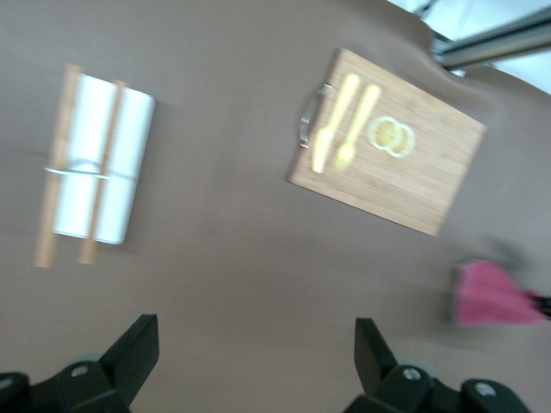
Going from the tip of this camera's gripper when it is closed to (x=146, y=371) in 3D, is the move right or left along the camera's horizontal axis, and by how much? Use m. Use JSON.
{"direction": "left", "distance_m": 0.044}

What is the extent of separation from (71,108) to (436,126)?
59.8 centimetres

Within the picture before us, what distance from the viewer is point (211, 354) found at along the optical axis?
0.624m

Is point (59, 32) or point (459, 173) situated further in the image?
point (459, 173)

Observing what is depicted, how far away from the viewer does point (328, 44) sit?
55.6 centimetres

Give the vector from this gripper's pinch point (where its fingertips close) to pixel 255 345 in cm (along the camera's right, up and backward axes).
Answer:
(-3.4, -20.0, -47.9)

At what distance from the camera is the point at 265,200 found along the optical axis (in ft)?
1.927

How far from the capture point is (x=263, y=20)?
523 mm

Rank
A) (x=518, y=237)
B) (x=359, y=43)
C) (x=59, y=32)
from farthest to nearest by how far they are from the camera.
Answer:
(x=518, y=237)
(x=359, y=43)
(x=59, y=32)

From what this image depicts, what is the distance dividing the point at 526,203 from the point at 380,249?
0.367m

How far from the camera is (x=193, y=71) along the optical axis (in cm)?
51.4

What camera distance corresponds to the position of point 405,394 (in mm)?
95

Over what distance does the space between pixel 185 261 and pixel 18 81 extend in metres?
0.354

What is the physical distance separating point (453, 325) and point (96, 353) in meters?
0.740

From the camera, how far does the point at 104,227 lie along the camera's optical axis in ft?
1.681

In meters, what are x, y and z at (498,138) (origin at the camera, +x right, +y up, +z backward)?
(0.453, 0.147, -0.681)

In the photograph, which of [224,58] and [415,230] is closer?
[224,58]

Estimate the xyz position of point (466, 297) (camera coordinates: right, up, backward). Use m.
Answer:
(0.416, -0.193, -0.733)

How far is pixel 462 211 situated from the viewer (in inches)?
27.46

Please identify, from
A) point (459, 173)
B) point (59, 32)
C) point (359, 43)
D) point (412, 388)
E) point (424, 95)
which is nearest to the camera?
point (412, 388)

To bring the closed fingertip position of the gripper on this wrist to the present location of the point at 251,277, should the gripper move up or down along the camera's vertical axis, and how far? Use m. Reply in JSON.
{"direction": "down", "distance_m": 0.061}

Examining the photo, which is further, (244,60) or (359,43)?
(359,43)

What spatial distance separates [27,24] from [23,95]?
93 mm

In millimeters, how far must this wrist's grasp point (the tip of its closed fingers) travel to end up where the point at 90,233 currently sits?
362

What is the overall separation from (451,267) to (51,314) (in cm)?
77.1

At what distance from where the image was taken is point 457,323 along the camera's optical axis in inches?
30.01

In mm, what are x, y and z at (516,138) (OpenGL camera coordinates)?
(498, 151, -692)
